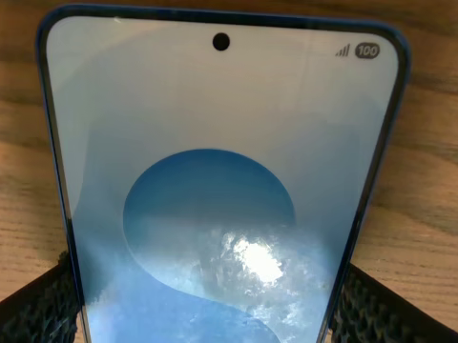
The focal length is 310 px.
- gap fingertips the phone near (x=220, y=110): 55mm.
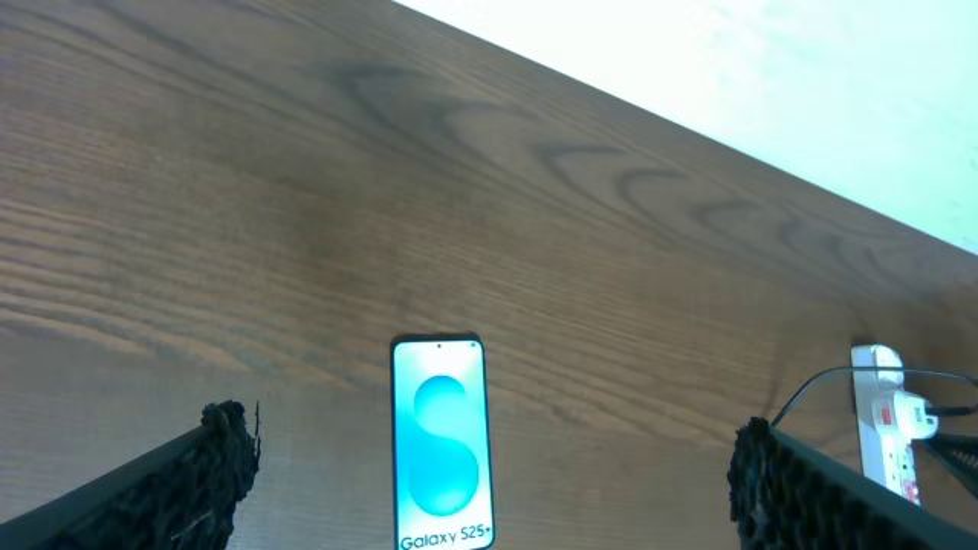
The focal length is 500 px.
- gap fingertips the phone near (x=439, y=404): 295mm.
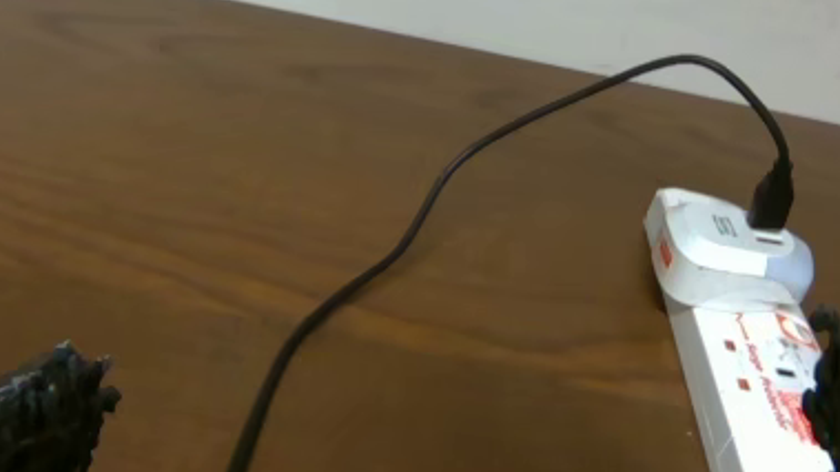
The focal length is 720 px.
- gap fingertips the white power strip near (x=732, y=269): 269mm.
